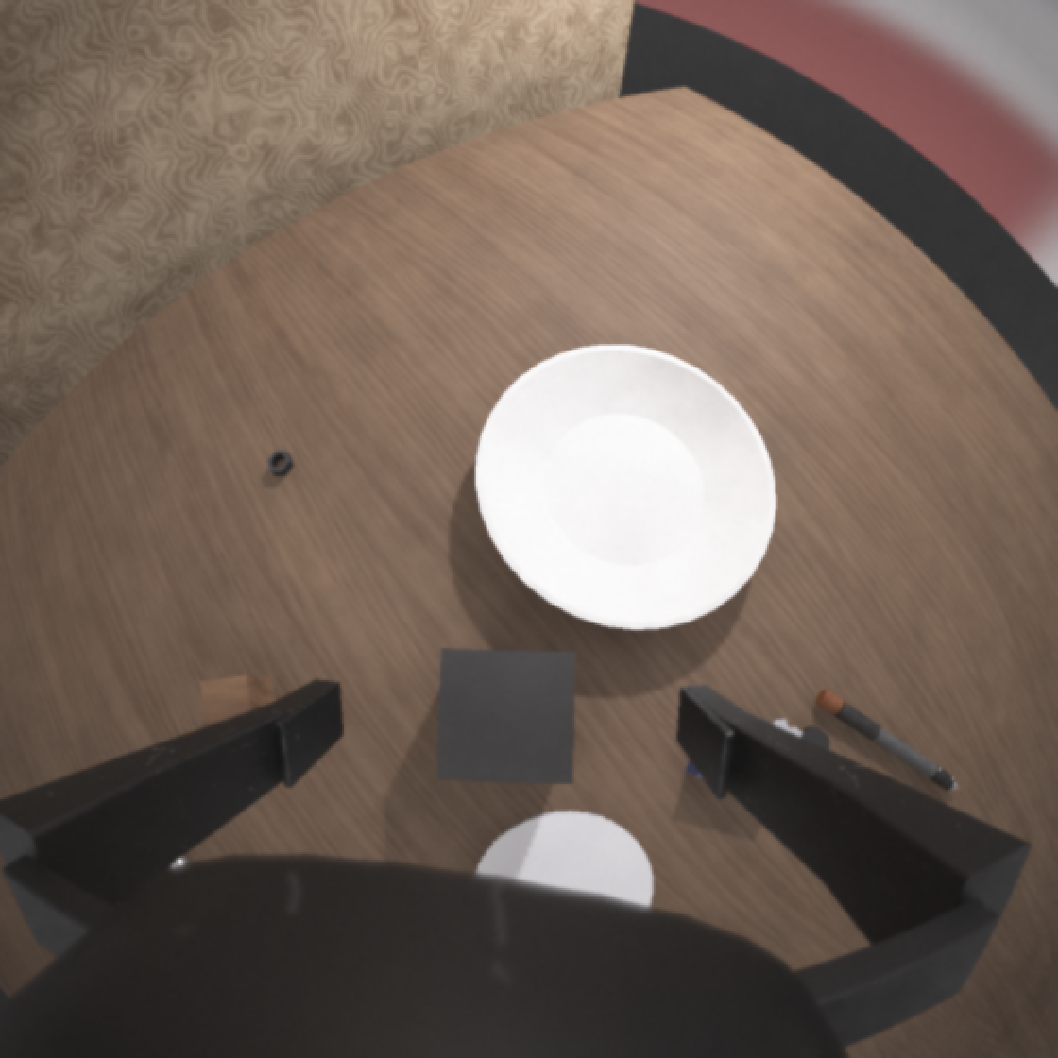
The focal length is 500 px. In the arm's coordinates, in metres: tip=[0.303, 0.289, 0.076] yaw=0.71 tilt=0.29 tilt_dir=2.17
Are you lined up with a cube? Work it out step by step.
Cube: at (507, 716)
Where the gripper would land: (509, 710)
Gap right in the picture ≈ -0.001 m
Gap up in the picture ≈ -0.002 m
Picture right, in the arm's axes = (cos(yaw), sin(yaw)) = (cos(0.71), sin(0.71)) = (0.758, 0.652)
Picture up, in the arm's axes = (-sin(yaw), cos(yaw)) = (-0.652, 0.758)
Move = gap right × picture right + gap up × picture up = -0.001 × (0.758, 0.652) + (-0.002) × (-0.652, 0.758) = (0.001, -0.002) m
Target = tip + move = (0.303, 0.289) + (0.001, -0.002) = (0.304, 0.287) m
Length of the move = √(0.001² + (-0.002)²) = 0.002 m
Lined up (within 0.02 m)? 0.002 < 0.02, so yes
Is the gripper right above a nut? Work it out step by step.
Nut: at (284, 467)
Where the gripper would land: (509, 710)
Gap right in the picture ≈ -0.130 m
Gap up in the picture ≈ 0.119 m
Picture right, in the arm's axes = (cos(yaw), sin(yaw)) = (cos(0.71), sin(0.71)) = (0.758, 0.652)
Picture up, in the arm's axes = (-sin(yaw), cos(yaw)) = (-0.652, 0.758)
Move = gap right × picture right + gap up × picture up = -0.130 × (0.758, 0.652) + 0.119 × (-0.652, 0.758) = (-0.176, 0.005) m
Target = tip + move = (0.303, 0.289) + (-0.176, 0.005) = (0.127, 0.294) m
Length of the move = √((-0.176)² + 0.005²) = 0.176 m
Lined up (within 0.02 m)? 0.176 ≥ 0.02, so no
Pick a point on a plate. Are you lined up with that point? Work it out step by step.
Plate: at (626, 486)
Where the gripper would land: (509, 710)
Gap right in the picture ≈ 0.058 m
Gap up in the picture ≈ 0.111 m
Picture right, in the arm's axes = (cos(yaw), sin(yaw)) = (cos(0.71), sin(0.71)) = (0.758, 0.652)
Picture up, in the arm's axes = (-sin(yaw), cos(yaw)) = (-0.652, 0.758)
Move = gap right × picture right + gap up × picture up = 0.058 × (0.758, 0.652) + 0.111 × (-0.652, 0.758) = (-0.028, 0.122) m
Target = tip + move = (0.303, 0.289) + (-0.028, 0.122) = (0.275, 0.411) m
Length of the move = √((-0.028)² + 0.122²) = 0.125 m
Lined up (within 0.02 m)? 0.125 ≥ 0.02, so no
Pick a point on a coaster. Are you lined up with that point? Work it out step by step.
Coaster: at (573, 856)
Where the gripper would land: (509, 710)
Gap right in the picture ≈ 0.030 m
Gap up in the picture ≈ -0.076 m
Picture right, in the arm's axes = (cos(yaw), sin(yaw)) = (cos(0.71), sin(0.71)) = (0.758, 0.652)
Picture up, in the arm's axes = (-sin(yaw), cos(yaw)) = (-0.652, 0.758)
Move = gap right × picture right + gap up × picture up = 0.030 × (0.758, 0.652) + (-0.076) × (-0.652, 0.758) = (0.072, -0.038) m
Target = tip + move = (0.303, 0.289) + (0.072, -0.038) = (0.375, 0.251) m
Length of the move = √(0.072² + (-0.038)²) = 0.081 m
Lined up (within 0.02 m)? 0.081 ≥ 0.02, so no
